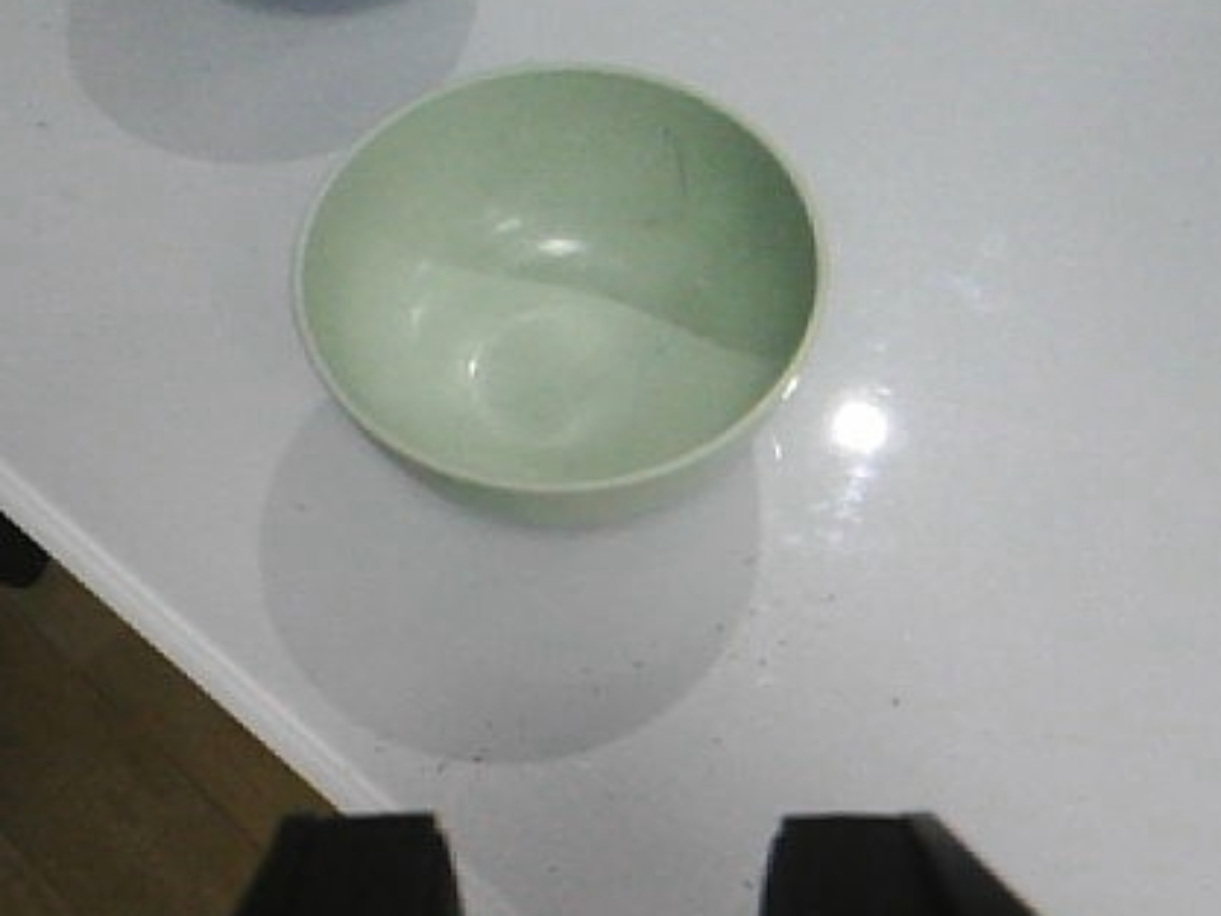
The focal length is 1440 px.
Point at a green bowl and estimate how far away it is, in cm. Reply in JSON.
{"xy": [557, 285], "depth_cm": 41.4}
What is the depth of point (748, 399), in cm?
38.0
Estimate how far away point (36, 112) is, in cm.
46.4
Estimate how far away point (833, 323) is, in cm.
41.9
